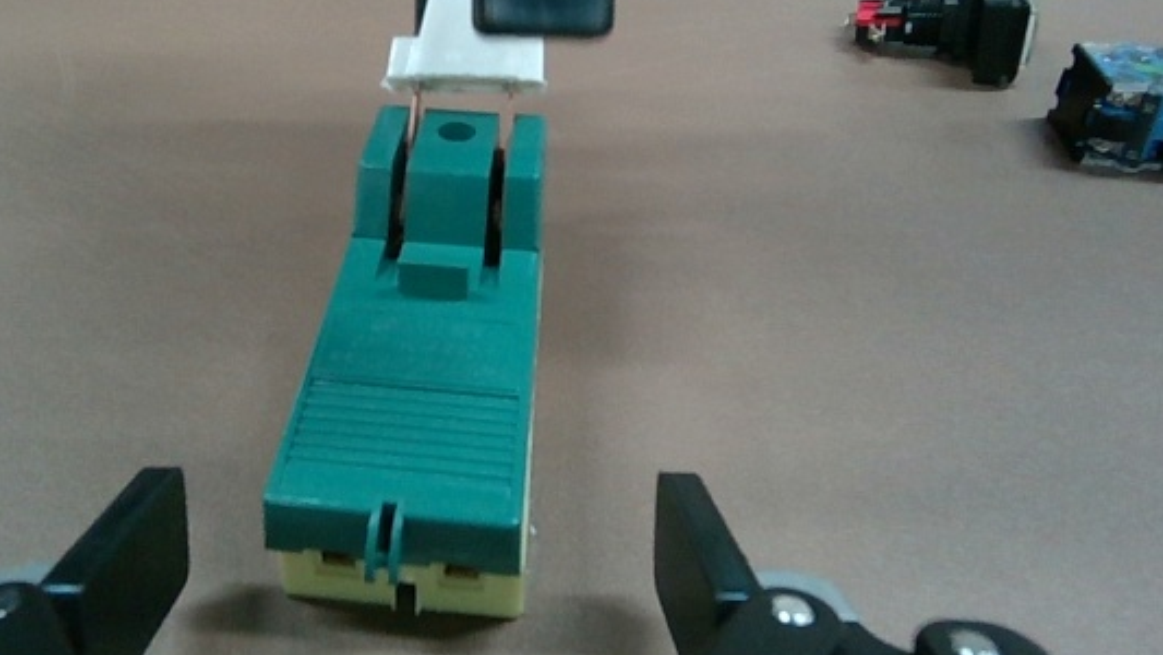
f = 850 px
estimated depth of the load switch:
0.152 m.
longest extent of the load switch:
0.107 m.
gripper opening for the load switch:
0.043 m.
